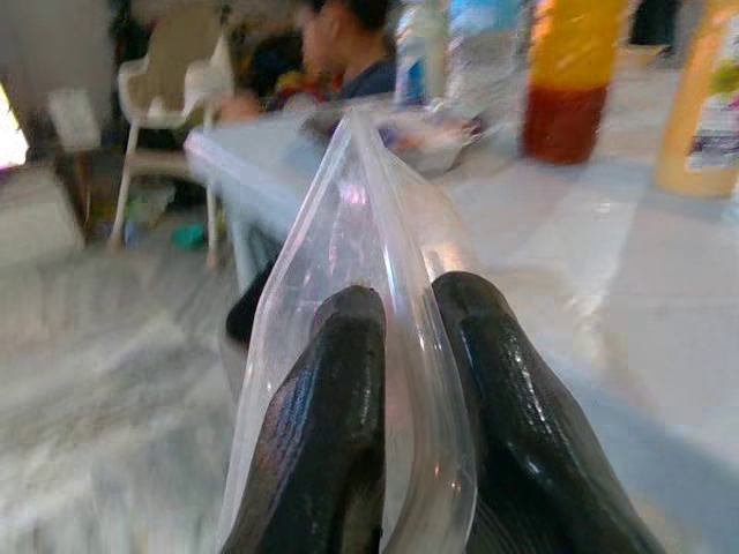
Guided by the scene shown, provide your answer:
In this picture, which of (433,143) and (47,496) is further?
(47,496)

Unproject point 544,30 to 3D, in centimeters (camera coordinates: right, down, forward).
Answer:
(13.2, -18.3, 35.5)

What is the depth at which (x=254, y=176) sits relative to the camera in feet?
1.29

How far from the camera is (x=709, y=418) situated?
0.17 metres

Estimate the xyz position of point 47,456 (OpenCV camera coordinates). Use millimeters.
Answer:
(-725, 414, 1061)

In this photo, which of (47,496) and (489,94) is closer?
(489,94)

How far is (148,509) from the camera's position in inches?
36.86

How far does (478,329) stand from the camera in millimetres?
73

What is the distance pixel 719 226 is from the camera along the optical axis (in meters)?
0.29

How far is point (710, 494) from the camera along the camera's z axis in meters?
0.16

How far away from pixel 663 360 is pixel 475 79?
1.080ft

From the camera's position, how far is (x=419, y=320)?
88 millimetres

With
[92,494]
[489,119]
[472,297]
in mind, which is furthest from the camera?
[92,494]

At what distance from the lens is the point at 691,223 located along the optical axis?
0.971ft

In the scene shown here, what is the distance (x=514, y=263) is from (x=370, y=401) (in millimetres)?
224

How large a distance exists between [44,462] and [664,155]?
1.28 metres

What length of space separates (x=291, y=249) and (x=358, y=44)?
0.89m

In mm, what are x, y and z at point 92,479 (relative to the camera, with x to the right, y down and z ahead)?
(-590, 442, 1003)

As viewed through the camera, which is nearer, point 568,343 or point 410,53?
point 568,343

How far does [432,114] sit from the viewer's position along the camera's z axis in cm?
42.6

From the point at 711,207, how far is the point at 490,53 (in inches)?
8.80

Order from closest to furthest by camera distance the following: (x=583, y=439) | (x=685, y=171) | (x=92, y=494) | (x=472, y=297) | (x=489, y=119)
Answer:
(x=583, y=439)
(x=472, y=297)
(x=685, y=171)
(x=489, y=119)
(x=92, y=494)

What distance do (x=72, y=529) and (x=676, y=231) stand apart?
111.7cm
